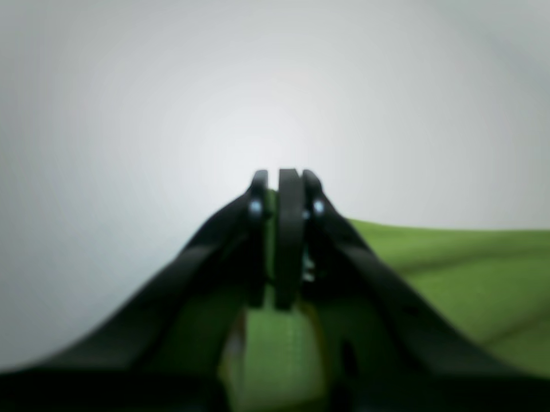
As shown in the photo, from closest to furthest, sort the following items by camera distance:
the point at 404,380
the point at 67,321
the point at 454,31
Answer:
the point at 404,380 → the point at 67,321 → the point at 454,31

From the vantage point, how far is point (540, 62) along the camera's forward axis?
6.82 inches

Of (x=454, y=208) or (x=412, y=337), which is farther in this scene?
(x=454, y=208)

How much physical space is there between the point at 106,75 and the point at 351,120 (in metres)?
0.13

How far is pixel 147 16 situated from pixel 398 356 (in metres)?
0.20

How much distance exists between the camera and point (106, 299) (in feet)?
0.42

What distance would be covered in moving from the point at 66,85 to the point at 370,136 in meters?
0.15

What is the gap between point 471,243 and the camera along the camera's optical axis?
141 millimetres

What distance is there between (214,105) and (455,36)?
14.3cm

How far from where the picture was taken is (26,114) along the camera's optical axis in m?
0.15

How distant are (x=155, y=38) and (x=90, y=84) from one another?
4.2cm

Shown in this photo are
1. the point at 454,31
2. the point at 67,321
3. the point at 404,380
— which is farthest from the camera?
the point at 454,31

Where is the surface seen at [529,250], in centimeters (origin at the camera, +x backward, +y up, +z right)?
(-14.2, -2.1, 11.8)

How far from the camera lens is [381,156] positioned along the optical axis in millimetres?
152

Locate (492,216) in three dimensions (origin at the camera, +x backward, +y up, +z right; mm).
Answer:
(-145, -5, 103)

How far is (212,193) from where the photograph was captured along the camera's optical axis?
0.14m

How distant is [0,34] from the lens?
0.534 ft

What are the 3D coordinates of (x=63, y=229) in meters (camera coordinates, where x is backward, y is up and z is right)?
(-0.136, -0.010, -0.093)

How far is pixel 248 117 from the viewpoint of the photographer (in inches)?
6.15

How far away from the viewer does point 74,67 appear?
0.522ft

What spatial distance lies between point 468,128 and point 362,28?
0.08 metres

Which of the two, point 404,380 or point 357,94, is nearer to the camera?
point 404,380
